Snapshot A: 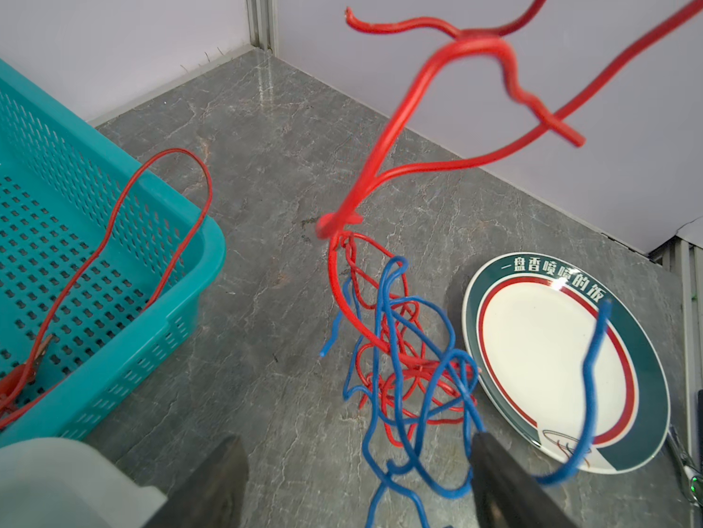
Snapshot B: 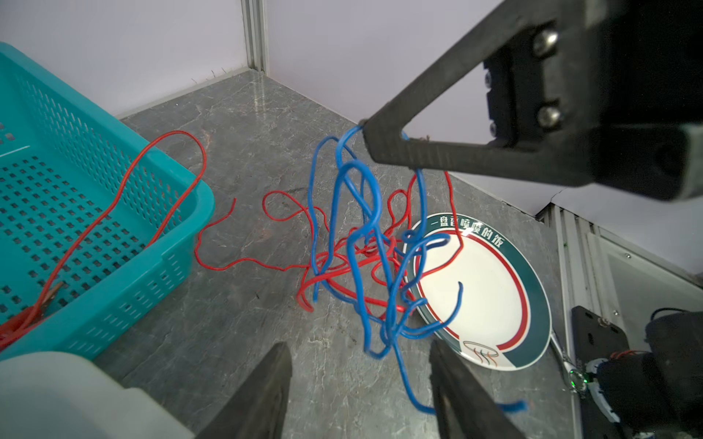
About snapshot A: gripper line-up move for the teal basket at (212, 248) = 86 millimeters left, 11 millimeters up.
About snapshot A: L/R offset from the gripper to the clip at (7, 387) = 237 millimeters left.
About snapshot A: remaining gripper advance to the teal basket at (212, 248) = 125 millimeters.
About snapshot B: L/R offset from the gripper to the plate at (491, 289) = 187 millimeters right.
